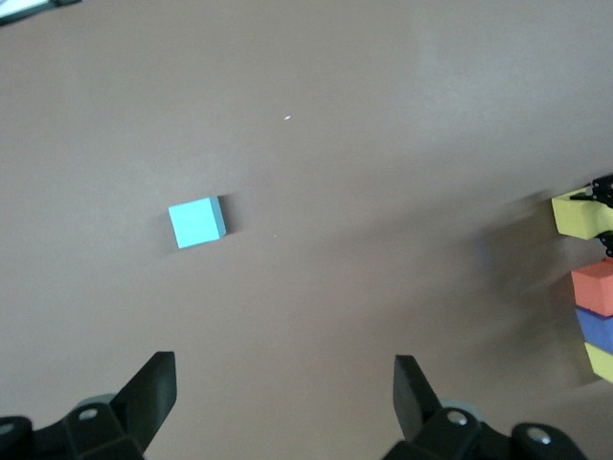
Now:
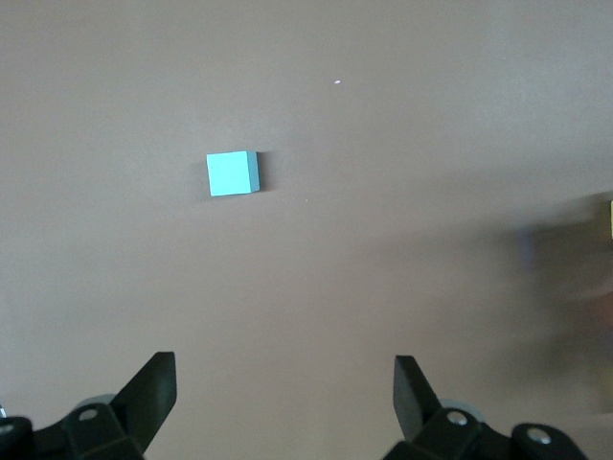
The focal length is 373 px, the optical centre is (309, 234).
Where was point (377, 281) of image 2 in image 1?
[357, 302]
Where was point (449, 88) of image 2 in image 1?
[393, 111]
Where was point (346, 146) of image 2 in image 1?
[305, 177]
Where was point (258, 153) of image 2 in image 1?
[219, 197]
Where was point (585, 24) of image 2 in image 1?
[498, 42]
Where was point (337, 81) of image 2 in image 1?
[287, 117]
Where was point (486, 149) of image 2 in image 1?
[435, 161]
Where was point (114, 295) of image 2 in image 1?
[86, 368]
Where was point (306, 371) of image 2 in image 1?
[301, 405]
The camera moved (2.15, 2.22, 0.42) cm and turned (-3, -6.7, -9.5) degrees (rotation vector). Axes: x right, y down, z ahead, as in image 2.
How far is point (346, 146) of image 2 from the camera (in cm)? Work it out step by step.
In image 1: (305, 177)
Lens distortion: small
With the camera's turn undone = (305, 177) rotated by (3, 6.7, 9.5) degrees = (360, 160)
Parallax in x = 360 - 346 = 14 px
Pixels from centre = 360 - 309 = 51 px
Depth = (focal length · move right - pixels from centre · move ahead) / parallax = (373 · 2.15 - 51 · 0.42) / 14 = (801.95 - 21.42) / 14 = 780.53 / 14 = 55.8 cm
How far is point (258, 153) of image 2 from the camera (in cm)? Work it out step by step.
In image 1: (219, 197)
Lens distortion: small
With the camera's turn undone = (219, 197) rotated by (3, 6.7, 9.5) degrees = (272, 168)
Parallax in y = 168 - 153 = 15 px
Pixels from centre = 168 - 234 = -66 px
Depth = (focal length · move down - pixels from centre · move ahead) / parallax = (373 · 2.22 - (-66) · 0.42) / 15 = (828.06 - (-27.72)) / 15 = 855.78 / 15 = 57.1 cm
